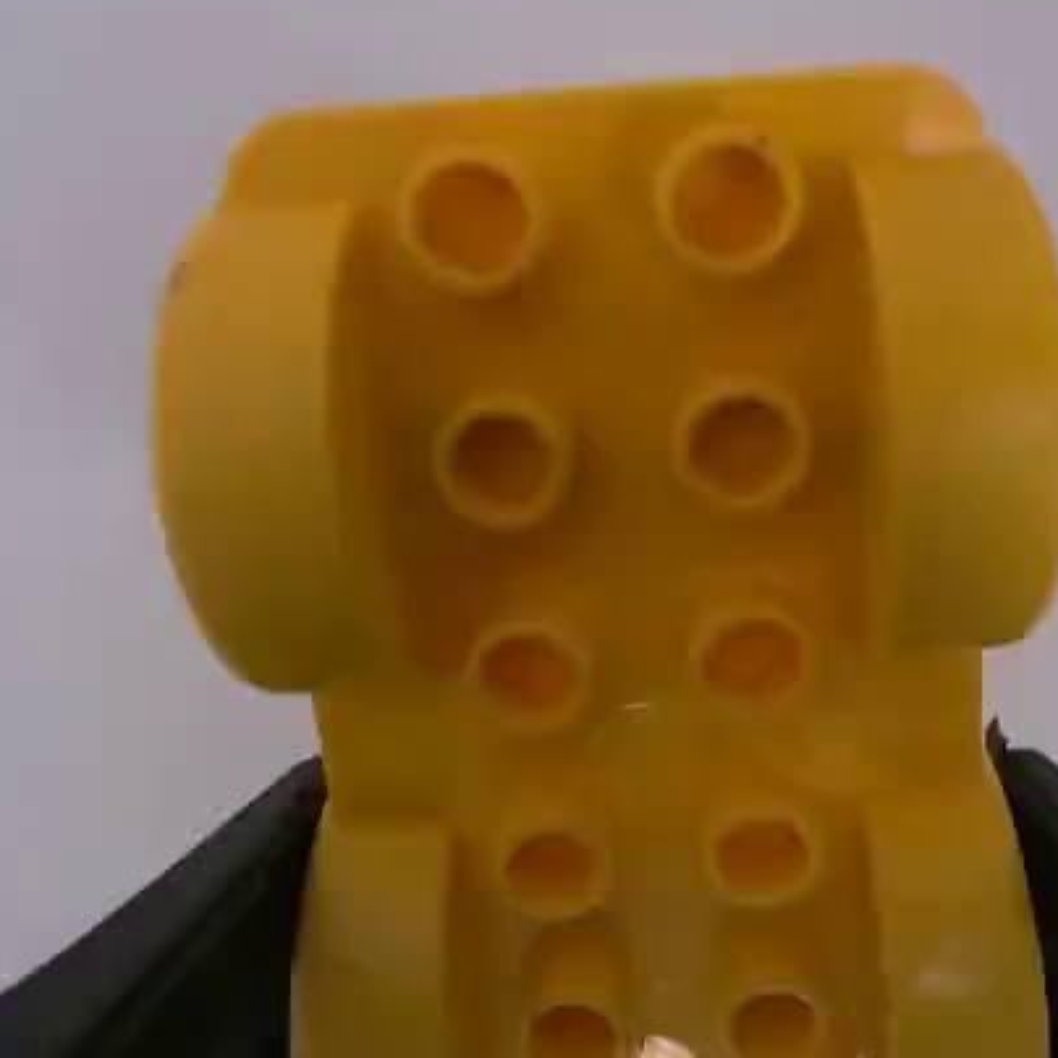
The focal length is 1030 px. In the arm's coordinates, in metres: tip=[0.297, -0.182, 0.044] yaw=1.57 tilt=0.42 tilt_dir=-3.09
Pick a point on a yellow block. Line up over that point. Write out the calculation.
Yellow block: at (624, 561)
Where the gripper would land: (674, 810)
Error right in the picture ~ -0.003 m
Error up in the picture ~ 0.027 m
Picture right, in the arm's axes = (cos(yaw), sin(yaw)) = (cos(1.57), sin(1.57)) = (0.001, 1.000)
Picture up, in the arm's axes = (-sin(yaw), cos(yaw)) = (-1.000, 0.001)
Move = error right * picture right + error up * picture up = -0.003 * (0.001, 1.000) + 0.027 * (-1.000, 0.001) = (-0.027, -0.003) m
New position = tip + move = (0.297, -0.182) + (-0.027, -0.003) = (0.270, -0.185) m
Distance to move = sqrt((-0.027)**2 + (-0.003)**2) = 0.027 m
Lined up to begin with (within 0.02 m)? 0.027 >= 0.02, so no
